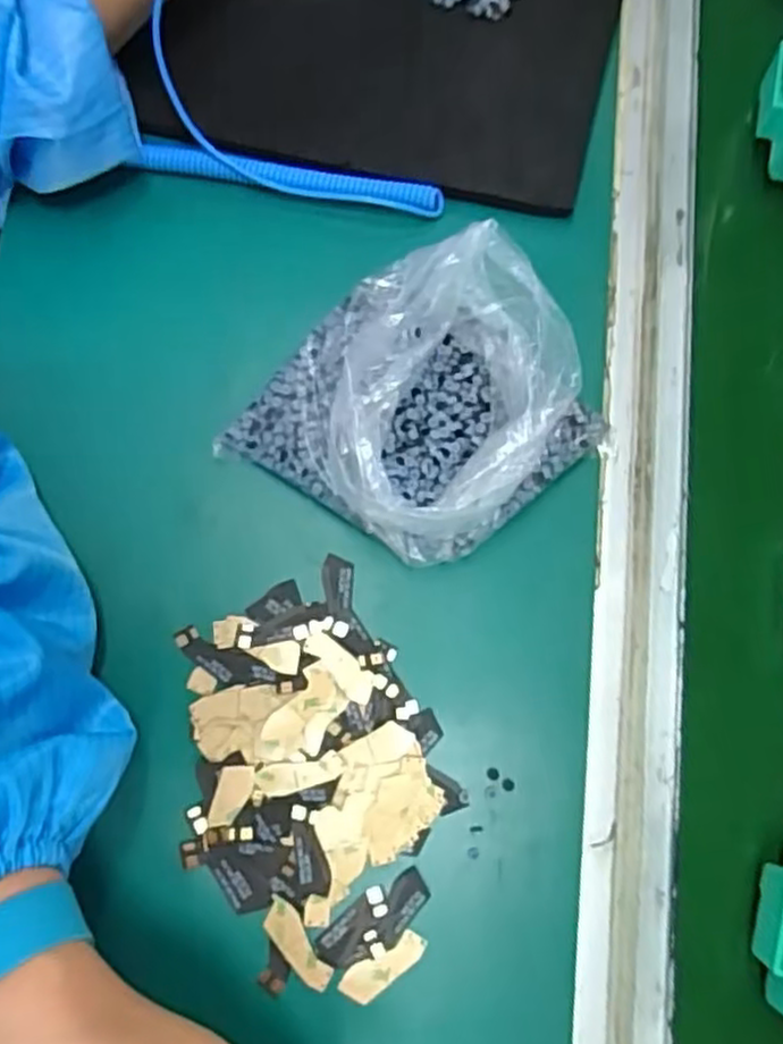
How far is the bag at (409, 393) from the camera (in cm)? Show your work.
Opposite edges: (224, 450), (495, 220)
Real span ≈ 15.2 cm
Apparent span = √((495 − 224)² + (450 − 220)²) = 355 px
Focal length ≈ 790 px
Distance from the camera = focal length × real span ÷ apparent span = 790 × 15.2 ÷ 355 = 33.8 cm
